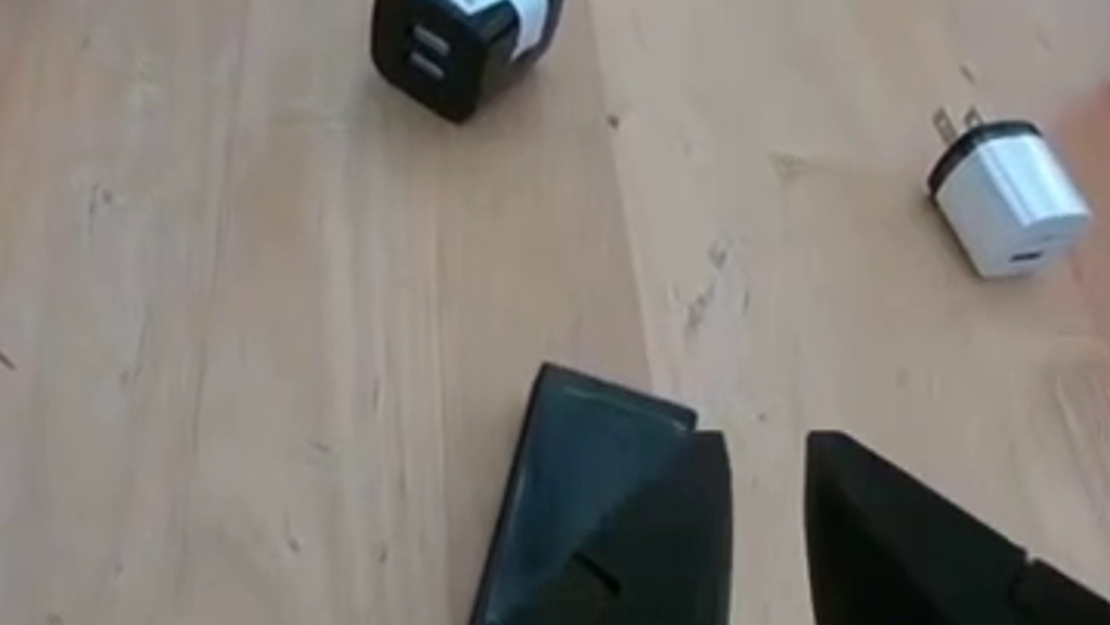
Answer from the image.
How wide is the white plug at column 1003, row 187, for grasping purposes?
3.3cm.
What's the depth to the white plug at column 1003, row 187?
27.0cm.
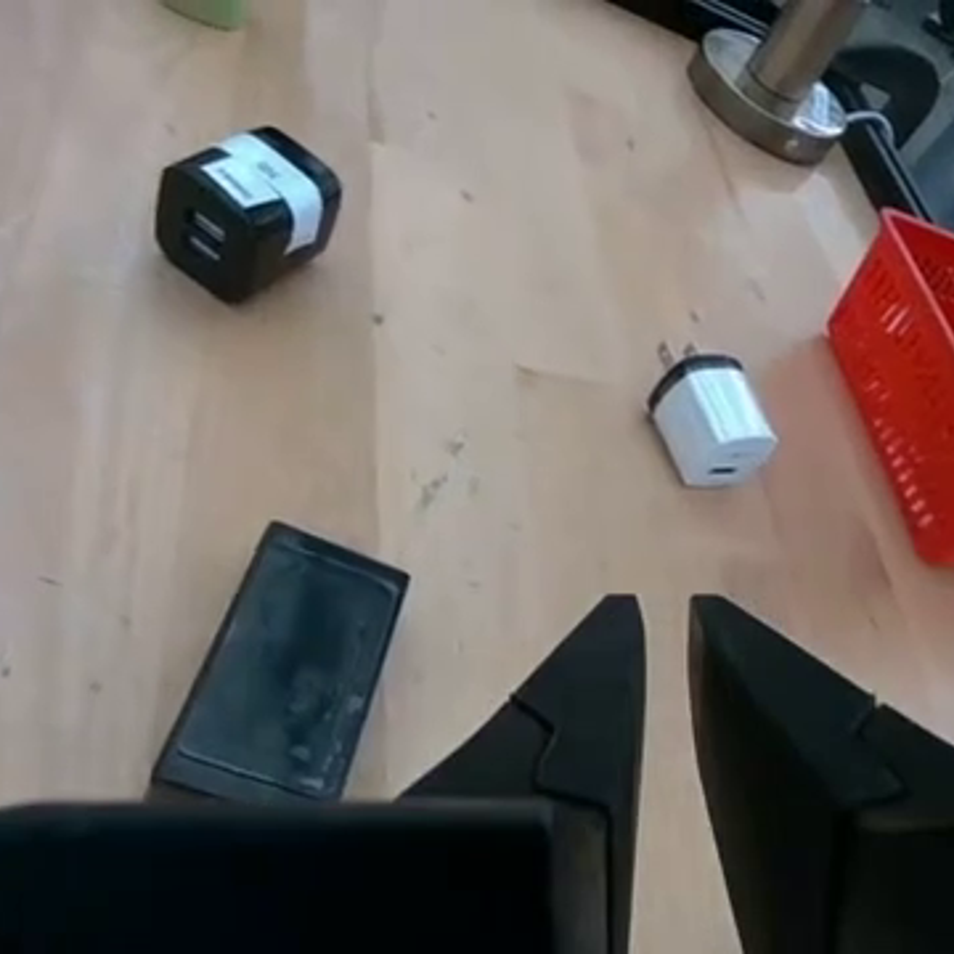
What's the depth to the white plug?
27.5cm.
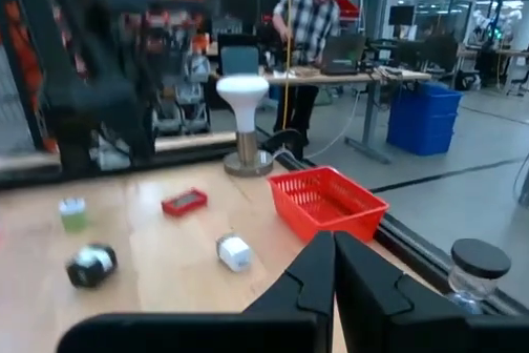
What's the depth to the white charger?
39.8cm.
